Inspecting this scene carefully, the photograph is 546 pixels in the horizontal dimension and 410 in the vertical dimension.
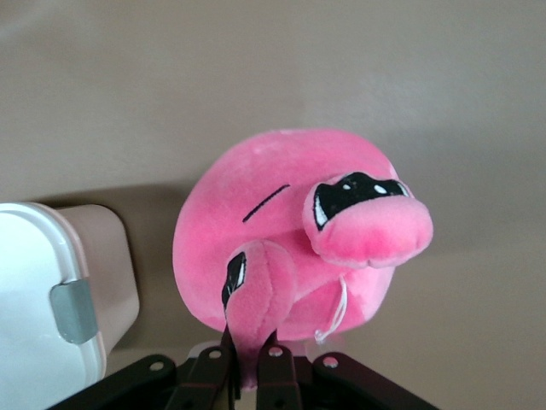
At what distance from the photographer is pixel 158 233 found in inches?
18.99

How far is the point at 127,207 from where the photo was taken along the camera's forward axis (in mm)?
480

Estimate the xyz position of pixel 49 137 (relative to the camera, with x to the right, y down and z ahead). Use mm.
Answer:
(-324, -98, 471)

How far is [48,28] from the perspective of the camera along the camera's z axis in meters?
0.44

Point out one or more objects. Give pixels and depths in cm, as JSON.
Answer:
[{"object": "toy", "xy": [281, 231], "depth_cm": 18.5}]

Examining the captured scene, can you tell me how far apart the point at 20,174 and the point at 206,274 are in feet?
1.47

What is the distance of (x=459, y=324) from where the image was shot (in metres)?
0.46

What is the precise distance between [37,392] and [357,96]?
502mm

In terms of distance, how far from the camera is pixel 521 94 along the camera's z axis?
39.9cm

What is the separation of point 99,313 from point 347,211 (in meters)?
0.33

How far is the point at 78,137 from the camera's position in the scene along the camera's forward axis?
468 millimetres

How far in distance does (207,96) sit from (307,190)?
30.3 centimetres

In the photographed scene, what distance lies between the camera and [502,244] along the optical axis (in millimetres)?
435

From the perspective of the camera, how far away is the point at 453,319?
18.15 inches

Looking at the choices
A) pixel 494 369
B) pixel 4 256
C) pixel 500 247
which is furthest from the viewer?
pixel 494 369

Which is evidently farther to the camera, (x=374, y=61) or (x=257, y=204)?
(x=374, y=61)

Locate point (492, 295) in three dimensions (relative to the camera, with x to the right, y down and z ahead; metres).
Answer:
(0.299, 0.123, 0.449)

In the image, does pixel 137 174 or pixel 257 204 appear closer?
pixel 257 204
